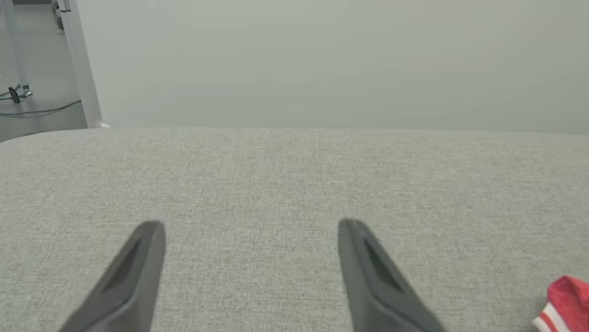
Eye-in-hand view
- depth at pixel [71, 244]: 11 inches
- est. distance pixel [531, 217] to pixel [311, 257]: 6 inches
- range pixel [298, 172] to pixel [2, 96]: 61 inches
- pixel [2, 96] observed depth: 58 inches
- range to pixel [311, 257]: 11 inches
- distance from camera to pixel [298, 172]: 14 inches
